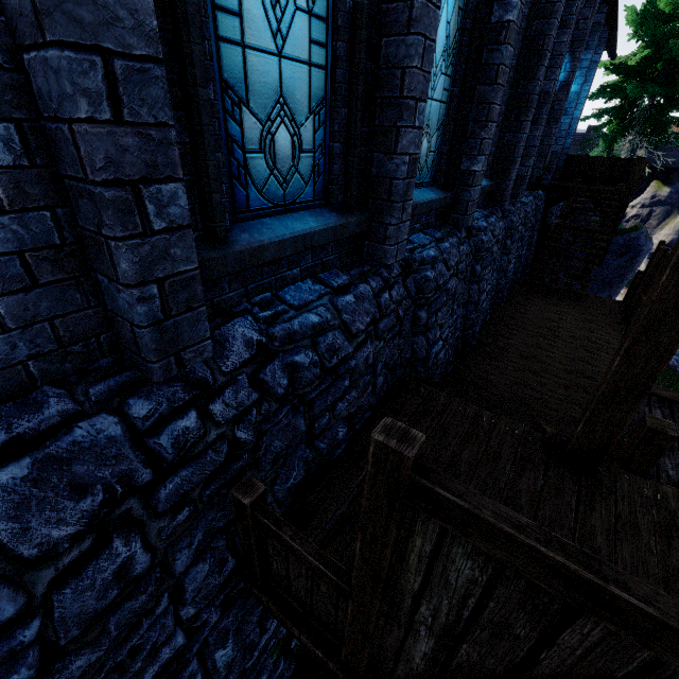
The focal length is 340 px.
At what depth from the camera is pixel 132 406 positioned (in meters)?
2.03

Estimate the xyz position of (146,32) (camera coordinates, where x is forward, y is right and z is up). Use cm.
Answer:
(147, -83, 133)

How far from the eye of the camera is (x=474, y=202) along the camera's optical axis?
6.30 meters

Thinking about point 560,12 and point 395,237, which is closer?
point 395,237

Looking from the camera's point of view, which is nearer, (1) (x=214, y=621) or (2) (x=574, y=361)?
(1) (x=214, y=621)

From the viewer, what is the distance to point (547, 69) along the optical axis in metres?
8.48

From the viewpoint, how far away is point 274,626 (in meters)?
3.35

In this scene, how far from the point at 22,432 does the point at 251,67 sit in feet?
8.90

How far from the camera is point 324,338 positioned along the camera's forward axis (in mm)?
3309

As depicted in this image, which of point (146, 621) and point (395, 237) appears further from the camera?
point (395, 237)

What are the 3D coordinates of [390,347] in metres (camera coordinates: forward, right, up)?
(4.68, 0.71, -0.11)

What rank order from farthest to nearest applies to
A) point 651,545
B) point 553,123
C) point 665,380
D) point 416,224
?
point 665,380 > point 553,123 > point 416,224 > point 651,545

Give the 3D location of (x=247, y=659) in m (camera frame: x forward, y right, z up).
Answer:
(3.10, -0.84, -2.92)

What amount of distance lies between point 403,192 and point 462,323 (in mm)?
4581

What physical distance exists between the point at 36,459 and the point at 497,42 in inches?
283

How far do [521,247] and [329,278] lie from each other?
33.3 ft

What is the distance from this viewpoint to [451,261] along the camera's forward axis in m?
5.80

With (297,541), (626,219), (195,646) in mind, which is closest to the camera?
(297,541)

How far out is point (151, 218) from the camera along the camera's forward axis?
68.3 inches

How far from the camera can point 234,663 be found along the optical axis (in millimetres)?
2912

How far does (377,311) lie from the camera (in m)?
4.04

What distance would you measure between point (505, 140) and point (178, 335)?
8.89m

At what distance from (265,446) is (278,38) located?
315 cm
